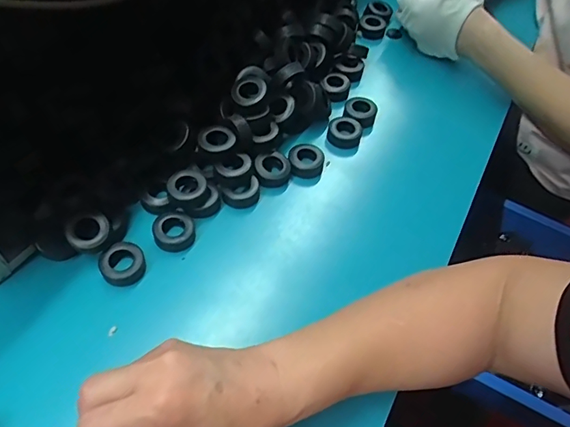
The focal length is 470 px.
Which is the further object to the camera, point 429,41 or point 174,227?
point 429,41

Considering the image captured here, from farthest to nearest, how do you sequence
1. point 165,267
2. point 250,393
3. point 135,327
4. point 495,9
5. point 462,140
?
point 495,9
point 462,140
point 165,267
point 135,327
point 250,393

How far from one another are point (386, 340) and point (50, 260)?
297mm

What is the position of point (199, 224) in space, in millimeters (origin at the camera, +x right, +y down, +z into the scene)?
(-83, 11, 457)

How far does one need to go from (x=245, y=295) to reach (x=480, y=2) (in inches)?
22.73

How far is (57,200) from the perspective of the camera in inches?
17.17

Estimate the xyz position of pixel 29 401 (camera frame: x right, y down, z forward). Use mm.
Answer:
(-191, 141, 350)

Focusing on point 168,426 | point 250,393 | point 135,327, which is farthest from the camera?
point 135,327

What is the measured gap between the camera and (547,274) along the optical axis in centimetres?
33.9

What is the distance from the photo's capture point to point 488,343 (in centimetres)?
32.7

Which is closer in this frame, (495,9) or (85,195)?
(85,195)

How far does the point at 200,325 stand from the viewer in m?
0.402

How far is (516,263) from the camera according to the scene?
0.359 m

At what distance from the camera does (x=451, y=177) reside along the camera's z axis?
69.8 centimetres

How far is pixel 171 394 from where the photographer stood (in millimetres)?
251

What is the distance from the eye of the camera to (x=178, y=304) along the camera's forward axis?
409 millimetres

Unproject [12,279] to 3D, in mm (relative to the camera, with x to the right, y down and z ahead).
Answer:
(-239, 58, 411)

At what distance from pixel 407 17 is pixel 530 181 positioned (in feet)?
1.199

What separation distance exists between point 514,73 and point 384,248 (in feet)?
1.211

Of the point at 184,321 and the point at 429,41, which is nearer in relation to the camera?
the point at 184,321

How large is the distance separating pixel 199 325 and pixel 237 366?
0.398 ft

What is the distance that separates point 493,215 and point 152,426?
71.3 cm

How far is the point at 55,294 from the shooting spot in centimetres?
39.9
